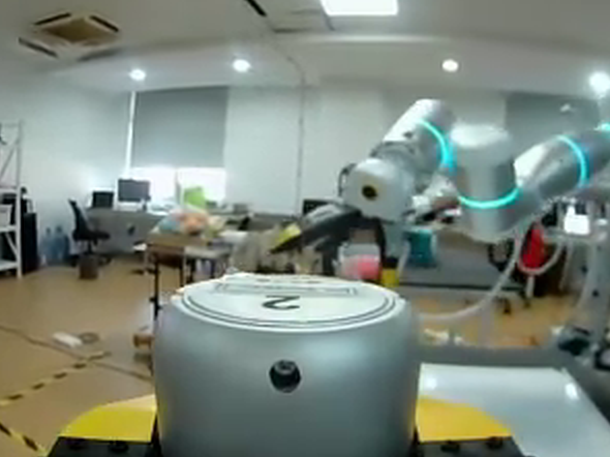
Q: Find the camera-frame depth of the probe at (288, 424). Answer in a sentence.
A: I'd say 0.07 meters.
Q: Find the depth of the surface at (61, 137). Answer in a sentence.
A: I'd say 4.97 meters.
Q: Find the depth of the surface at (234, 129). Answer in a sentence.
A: I'd say 5.40 meters.
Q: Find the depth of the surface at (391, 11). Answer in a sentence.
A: I'd say 3.28 meters.
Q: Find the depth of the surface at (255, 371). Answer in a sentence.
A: I'd say 0.07 meters.
